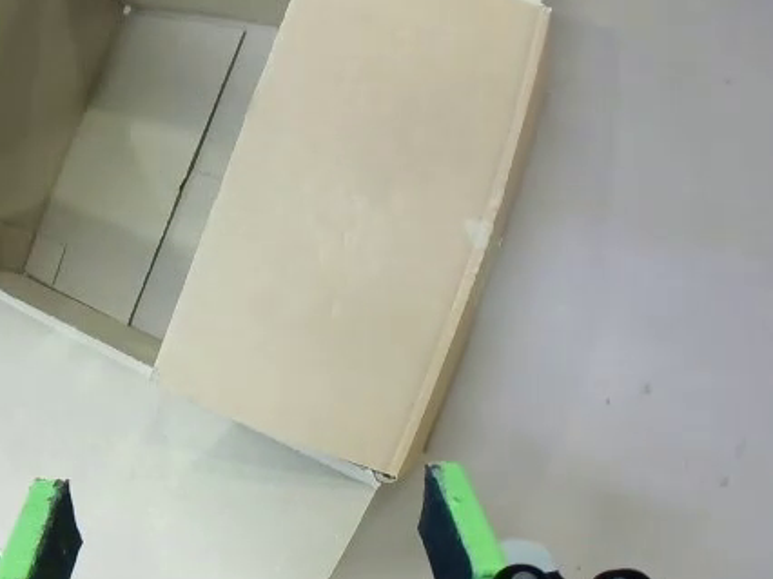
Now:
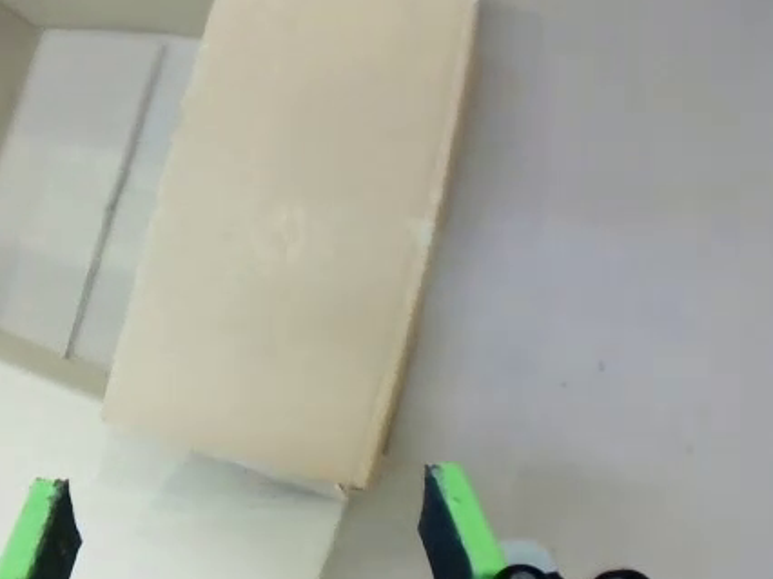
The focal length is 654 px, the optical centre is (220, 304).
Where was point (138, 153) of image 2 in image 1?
[213, 135]
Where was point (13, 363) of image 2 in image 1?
[73, 326]
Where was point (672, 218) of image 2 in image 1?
[728, 245]
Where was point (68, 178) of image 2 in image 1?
[142, 154]
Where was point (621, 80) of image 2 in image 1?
[689, 102]
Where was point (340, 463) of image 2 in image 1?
[374, 452]
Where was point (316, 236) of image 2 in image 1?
[373, 229]
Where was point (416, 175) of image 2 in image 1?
[475, 177]
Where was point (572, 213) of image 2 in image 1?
[630, 230]
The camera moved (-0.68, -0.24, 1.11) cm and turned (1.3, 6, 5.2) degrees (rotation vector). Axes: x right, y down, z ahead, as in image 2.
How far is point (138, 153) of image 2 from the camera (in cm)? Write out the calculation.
Same point in image 1: (213, 135)
Lens distortion: small
With the camera's turn undone = (213, 135) rotated by (-1.3, -6, -5.2) degrees = (130, 154)
Parallax in x = 130 − 138 = -8 px, too small to triangulate
Depth ≈ 45.8 cm
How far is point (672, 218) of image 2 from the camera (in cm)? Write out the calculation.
Same point in image 1: (728, 245)
Lens distortion: too large to triangulate
Depth ≈ 33.1 cm
